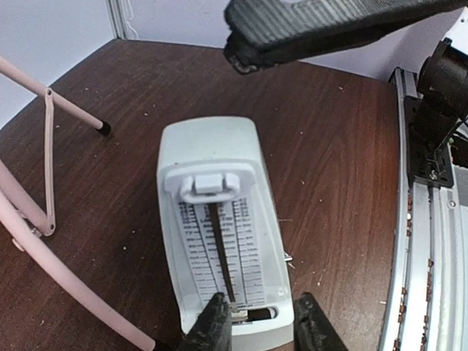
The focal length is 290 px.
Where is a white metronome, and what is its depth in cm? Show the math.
Location: (222, 241)
Edges: (164, 247), (278, 225)
Apparent size = √((278 - 164)² + (247 - 225)²) = 116 px
Real size ≈ 5.1 cm
Distance = focal length × real size / apparent size = 290 × 5.1 / 116 = 12.8 cm
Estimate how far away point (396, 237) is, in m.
0.29
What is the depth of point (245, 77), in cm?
50.3
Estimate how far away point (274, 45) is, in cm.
7.1
